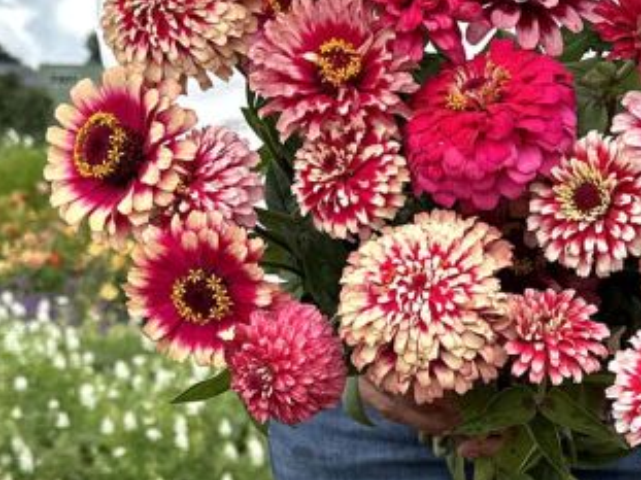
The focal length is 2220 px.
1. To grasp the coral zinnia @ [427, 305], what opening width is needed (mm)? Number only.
94
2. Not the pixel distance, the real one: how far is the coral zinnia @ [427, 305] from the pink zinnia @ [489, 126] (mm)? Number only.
97
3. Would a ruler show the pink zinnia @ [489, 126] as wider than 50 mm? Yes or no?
Yes
